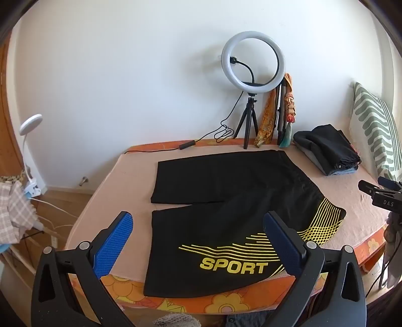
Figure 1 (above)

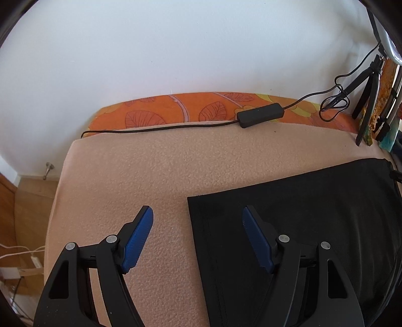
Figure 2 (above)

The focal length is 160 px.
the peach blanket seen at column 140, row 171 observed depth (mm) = 167
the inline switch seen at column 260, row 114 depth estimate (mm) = 187
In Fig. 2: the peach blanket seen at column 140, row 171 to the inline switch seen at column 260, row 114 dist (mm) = 167
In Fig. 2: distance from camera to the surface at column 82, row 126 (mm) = 302
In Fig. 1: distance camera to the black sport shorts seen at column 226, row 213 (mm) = 320
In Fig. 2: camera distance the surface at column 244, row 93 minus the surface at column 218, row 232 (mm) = 123
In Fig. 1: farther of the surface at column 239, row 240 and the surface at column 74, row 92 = surface at column 74, row 92
